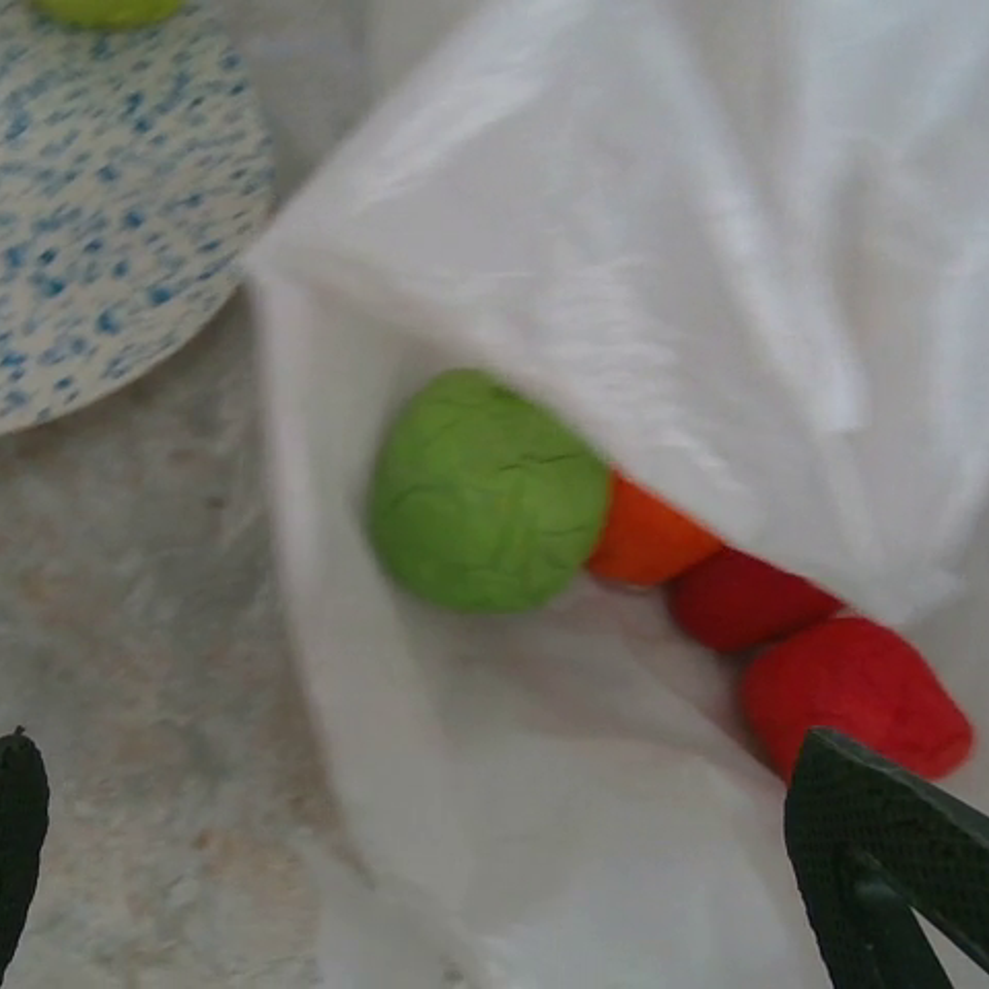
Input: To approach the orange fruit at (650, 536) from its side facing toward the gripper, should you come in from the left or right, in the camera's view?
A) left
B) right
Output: A)
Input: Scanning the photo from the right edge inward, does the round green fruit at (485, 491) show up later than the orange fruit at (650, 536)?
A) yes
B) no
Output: A)
